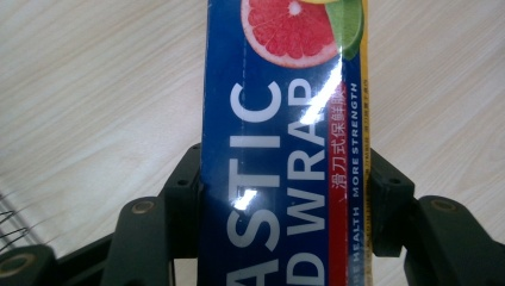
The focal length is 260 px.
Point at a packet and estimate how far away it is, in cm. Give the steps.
Location: (285, 225)
Endpoints: (203, 142), (368, 142)
Size in the image = 368 - 203 = 165 px
True size: about 4.9 cm
Depth = focal length * true size / size in the image = 260 * 4.9 / 165 = 7.7 cm
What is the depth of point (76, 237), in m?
0.164
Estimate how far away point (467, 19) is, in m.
0.208
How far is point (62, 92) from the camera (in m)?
0.167
